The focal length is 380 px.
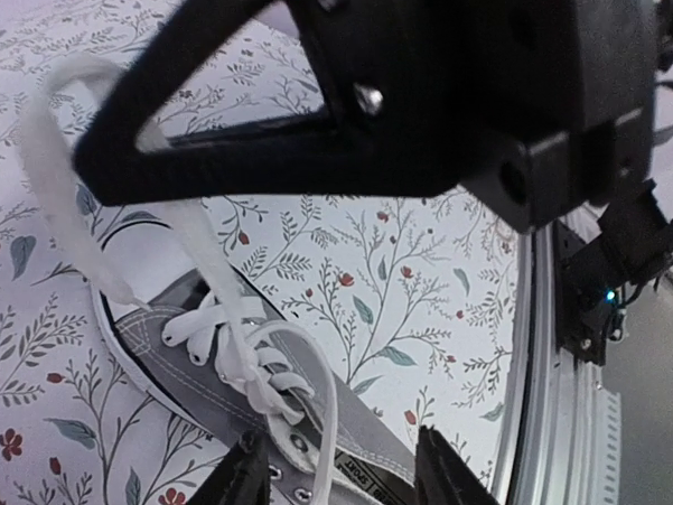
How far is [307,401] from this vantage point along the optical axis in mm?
154

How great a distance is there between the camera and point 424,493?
82 millimetres

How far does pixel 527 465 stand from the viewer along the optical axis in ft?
0.784

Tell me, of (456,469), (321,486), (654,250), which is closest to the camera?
(456,469)

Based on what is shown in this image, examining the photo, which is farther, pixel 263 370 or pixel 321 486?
pixel 263 370

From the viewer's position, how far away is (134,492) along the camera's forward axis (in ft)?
0.496

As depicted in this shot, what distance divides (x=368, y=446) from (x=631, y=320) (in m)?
0.458

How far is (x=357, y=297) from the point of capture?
0.896 feet

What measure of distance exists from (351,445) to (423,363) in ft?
0.396

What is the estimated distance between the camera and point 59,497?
0.132 meters

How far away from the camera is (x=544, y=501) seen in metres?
0.223

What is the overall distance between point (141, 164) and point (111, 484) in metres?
0.176

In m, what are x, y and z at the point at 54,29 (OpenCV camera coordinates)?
(-0.348, -0.274, 0.325)

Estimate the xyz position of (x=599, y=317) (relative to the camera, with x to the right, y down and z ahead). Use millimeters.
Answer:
(298, 73, 358)

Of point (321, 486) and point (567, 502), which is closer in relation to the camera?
point (321, 486)

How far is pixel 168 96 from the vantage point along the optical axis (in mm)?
63

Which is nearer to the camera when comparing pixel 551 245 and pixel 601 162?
pixel 601 162

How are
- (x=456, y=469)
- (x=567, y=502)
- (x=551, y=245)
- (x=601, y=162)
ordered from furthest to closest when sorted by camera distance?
1. (x=551, y=245)
2. (x=567, y=502)
3. (x=456, y=469)
4. (x=601, y=162)

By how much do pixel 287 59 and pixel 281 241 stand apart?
28.5 centimetres

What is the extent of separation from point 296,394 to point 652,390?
18.69 inches

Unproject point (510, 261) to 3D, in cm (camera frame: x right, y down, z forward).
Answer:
(17.9, 0.9, 36.7)

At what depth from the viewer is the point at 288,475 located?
14.8cm
